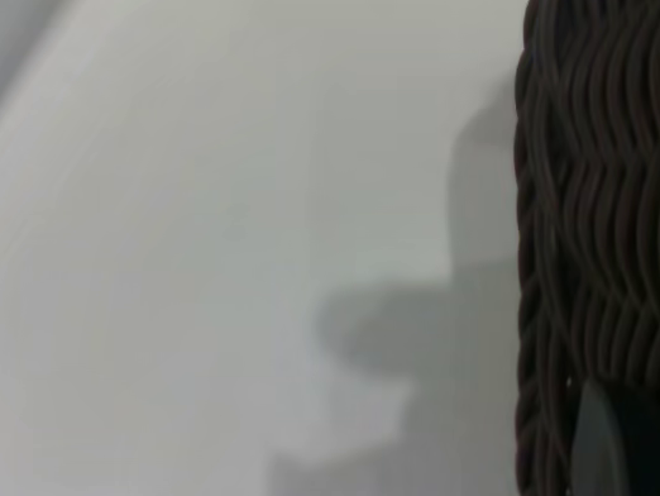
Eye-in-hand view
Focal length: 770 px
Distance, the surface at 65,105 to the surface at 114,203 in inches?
1.9 inches.

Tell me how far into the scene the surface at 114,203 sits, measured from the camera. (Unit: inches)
12.7 inches.

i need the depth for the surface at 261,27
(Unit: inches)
12.7 inches.

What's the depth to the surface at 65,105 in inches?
13.0 inches.

